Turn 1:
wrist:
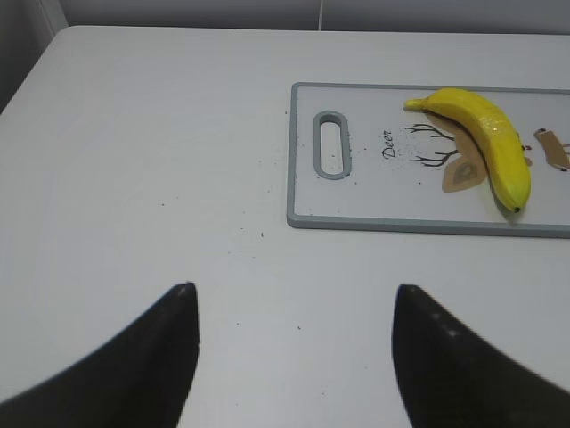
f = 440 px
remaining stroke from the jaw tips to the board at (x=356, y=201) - 311 mm
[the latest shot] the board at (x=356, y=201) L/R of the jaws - right
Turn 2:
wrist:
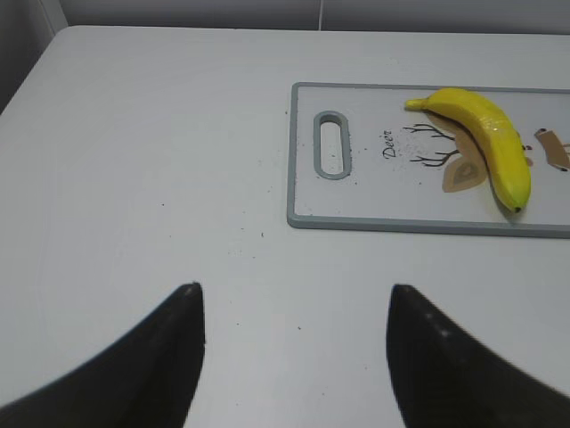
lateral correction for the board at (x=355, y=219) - right: 63 mm
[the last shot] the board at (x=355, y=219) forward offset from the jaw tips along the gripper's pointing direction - 291 mm
